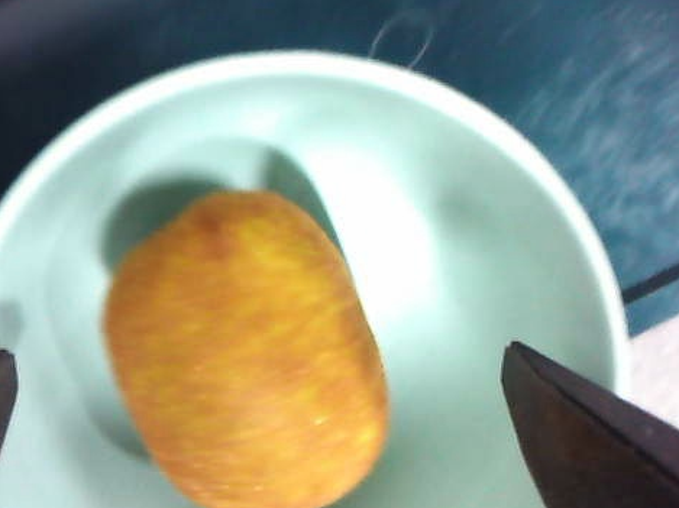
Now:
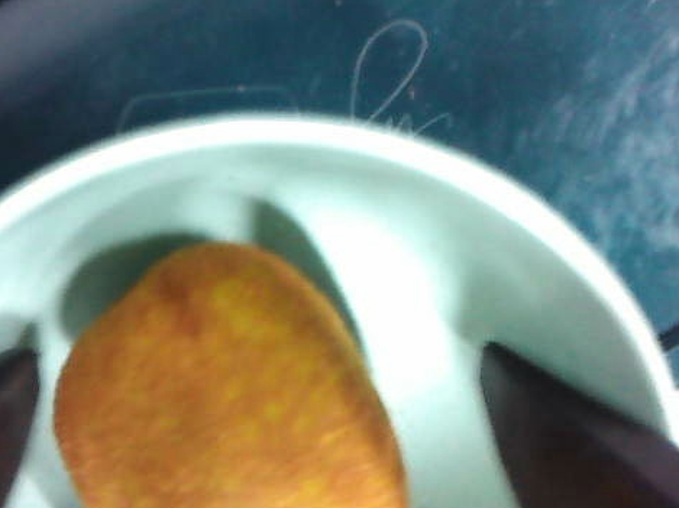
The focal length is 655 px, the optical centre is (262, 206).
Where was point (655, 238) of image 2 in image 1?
[605, 218]
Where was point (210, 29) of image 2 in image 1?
[247, 1]
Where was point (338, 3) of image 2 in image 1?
out of view
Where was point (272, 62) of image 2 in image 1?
[298, 36]
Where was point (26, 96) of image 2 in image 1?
[76, 44]
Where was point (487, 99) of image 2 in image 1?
[478, 85]
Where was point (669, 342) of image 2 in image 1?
hidden
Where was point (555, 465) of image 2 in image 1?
on the gripper
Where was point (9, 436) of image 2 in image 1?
on the gripper
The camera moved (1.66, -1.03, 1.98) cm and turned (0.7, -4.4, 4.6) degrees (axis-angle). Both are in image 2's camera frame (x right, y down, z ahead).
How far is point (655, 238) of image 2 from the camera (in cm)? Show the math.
Match in image 1: (605, 218)
Lens distortion: small
Corrected for the turn = (605, 218) rotated by (-0.7, 4.4, -4.6) degrees = (672, 196)
Parallax in y = 196 - 238 = -42 px
Pixels from centre = 196 - 206 = -10 px
Depth = (focal length * move down - pixels from centre * move ahead) / parallax = (655 * (-1.03) - (-10) * 1.98) / (-42) = (-674.65 - (-19.8)) / (-42) = -654.85 / (-42) = 15.6 cm
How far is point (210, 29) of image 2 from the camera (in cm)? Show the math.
Match in image 1: (247, 1)
Lens distortion: small
Corrected for the turn = (247, 1) rotated by (-0.7, 4.4, -4.6) degrees = (281, 10)
Parallax in x = 281 - 210 = 71 px
Pixels from centre = 281 - 262 = 19 px
Depth = (focal length * move right - pixels from centre * move ahead) / parallax = (655 * 1.66 - 19 * 1.98) / 71 = (1087.3 - 37.62) / 71 = 1049.68 / 71 = 14.8 cm
